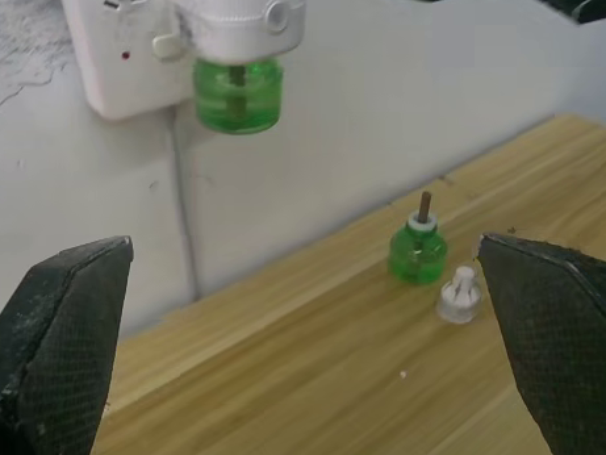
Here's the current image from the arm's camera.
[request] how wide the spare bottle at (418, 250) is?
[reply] It measures about 41 mm.
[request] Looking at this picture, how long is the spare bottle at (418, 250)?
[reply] It measures roughly 59 mm.
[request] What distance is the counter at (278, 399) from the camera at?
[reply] 341 mm or so.
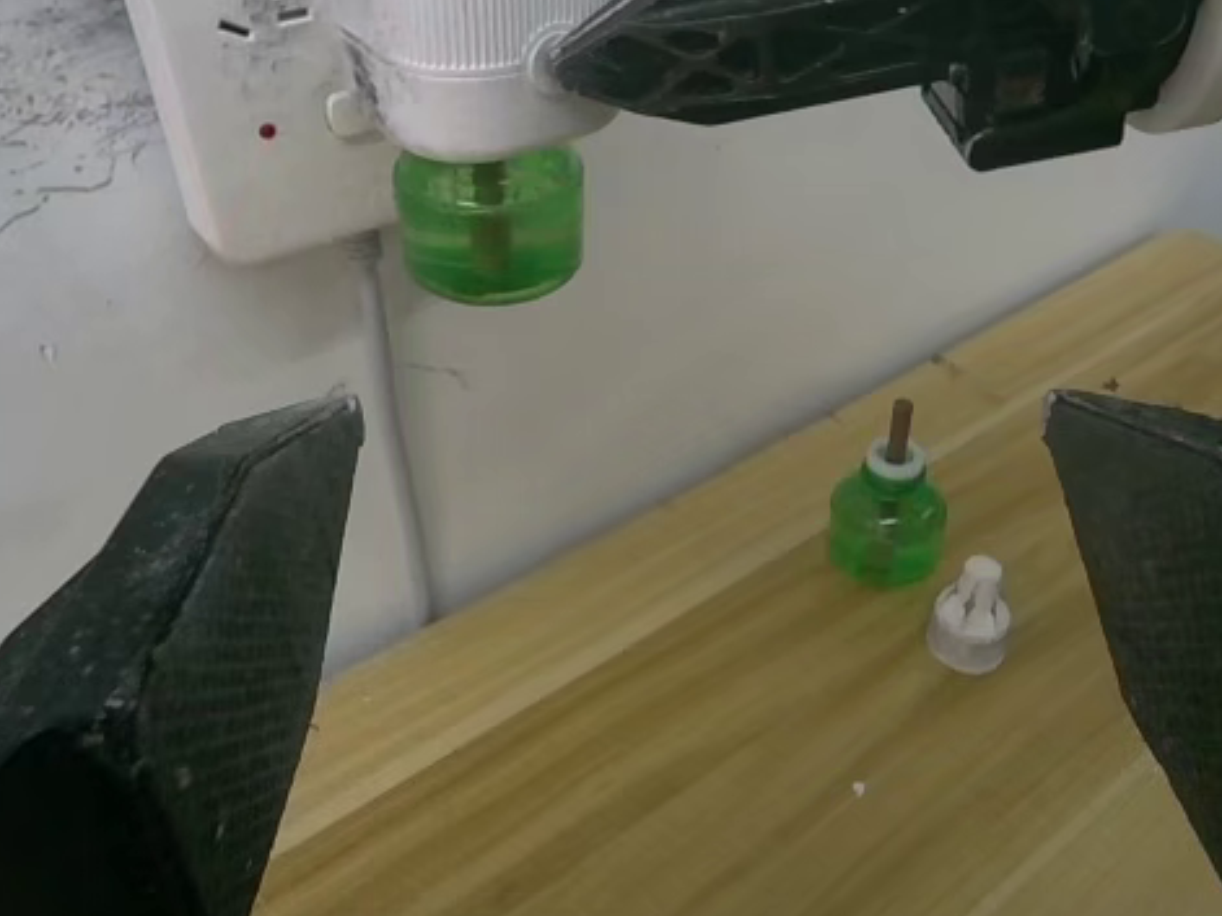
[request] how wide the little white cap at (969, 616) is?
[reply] It measures about 27 mm.
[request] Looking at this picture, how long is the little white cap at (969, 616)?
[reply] It measures roughly 40 mm.
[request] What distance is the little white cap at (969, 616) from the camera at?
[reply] 365 mm or so.
